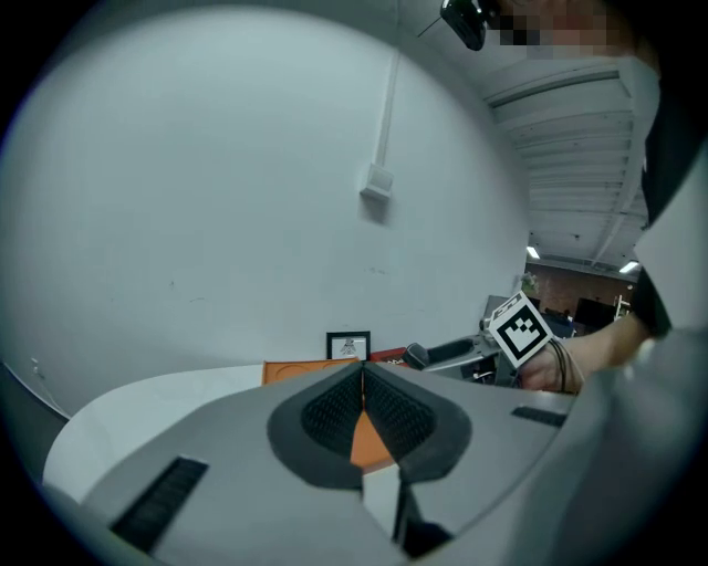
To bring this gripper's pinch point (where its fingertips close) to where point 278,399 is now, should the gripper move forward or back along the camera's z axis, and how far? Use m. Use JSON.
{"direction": "back", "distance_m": 0.051}

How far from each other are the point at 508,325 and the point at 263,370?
43.5 cm

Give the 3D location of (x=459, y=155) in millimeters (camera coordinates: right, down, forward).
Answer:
(517, -636, 631)

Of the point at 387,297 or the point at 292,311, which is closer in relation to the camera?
the point at 292,311

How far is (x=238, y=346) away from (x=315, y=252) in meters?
0.34

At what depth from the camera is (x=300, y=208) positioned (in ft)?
1.34

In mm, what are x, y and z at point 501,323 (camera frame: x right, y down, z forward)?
(186, 52, 170)

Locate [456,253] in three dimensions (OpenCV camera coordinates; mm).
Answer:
(475, -137, 713)

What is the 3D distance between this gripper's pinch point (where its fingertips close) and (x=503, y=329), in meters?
0.18

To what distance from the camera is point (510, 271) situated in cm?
113.0

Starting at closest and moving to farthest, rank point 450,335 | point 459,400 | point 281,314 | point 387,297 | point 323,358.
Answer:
point 459,400
point 281,314
point 323,358
point 387,297
point 450,335

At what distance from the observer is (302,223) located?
1.370 feet

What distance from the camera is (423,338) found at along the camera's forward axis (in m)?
0.71

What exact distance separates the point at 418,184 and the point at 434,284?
41.1 cm

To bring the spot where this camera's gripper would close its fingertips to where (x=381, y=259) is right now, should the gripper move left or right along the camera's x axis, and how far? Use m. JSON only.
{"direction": "right", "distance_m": 0.075}

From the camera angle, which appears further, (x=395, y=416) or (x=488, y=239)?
(x=488, y=239)

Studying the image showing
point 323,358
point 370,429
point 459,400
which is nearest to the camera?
point 459,400

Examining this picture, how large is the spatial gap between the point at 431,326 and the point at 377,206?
0.57m

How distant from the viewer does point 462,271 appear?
2.501ft

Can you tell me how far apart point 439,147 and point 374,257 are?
0.60m

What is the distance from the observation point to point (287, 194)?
38.5 centimetres

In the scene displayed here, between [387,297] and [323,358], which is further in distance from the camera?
[387,297]

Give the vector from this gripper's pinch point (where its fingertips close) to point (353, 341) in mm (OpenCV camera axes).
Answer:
(-15, 139, 420)

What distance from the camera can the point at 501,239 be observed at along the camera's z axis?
3.130 feet

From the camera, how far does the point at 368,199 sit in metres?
0.48

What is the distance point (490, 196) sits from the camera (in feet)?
2.65

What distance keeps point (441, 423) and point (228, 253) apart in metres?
0.48
